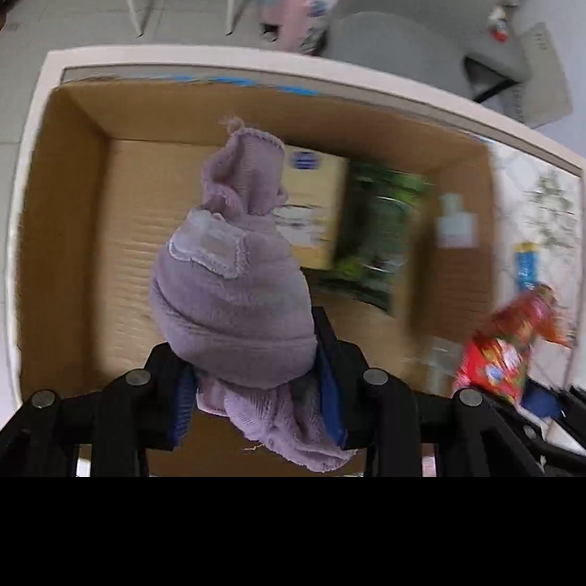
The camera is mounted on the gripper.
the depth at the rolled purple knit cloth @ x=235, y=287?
From the viewpoint of this photo, the rolled purple knit cloth @ x=235, y=287 is 81 mm away.
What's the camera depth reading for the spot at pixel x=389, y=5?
The camera sees the spot at pixel x=389, y=5 at a depth of 619 mm.
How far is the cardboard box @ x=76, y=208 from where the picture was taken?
The camera is separated from the cardboard box @ x=76, y=208 by 216 mm.
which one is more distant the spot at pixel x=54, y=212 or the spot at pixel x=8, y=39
Between the spot at pixel x=54, y=212 and the spot at pixel x=8, y=39, the object deeper in the scene is the spot at pixel x=8, y=39.
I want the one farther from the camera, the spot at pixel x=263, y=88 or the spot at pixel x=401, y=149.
Comparing the spot at pixel x=263, y=88 with the spot at pixel x=401, y=149, the object at greater depth is the spot at pixel x=401, y=149.
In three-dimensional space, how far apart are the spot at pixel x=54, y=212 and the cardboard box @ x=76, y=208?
The real-world distance between the spot at pixel x=54, y=212 and the cardboard box @ x=76, y=208 is approximately 34 mm.
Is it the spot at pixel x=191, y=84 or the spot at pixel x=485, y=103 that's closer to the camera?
Checking the spot at pixel x=191, y=84 against the spot at pixel x=485, y=103, the one with less depth is the spot at pixel x=191, y=84.
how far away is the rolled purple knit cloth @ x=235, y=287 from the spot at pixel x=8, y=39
A string stretched from the spot at pixel x=8, y=39 to the rolled purple knit cloth @ x=235, y=287 would measure 1640 mm.
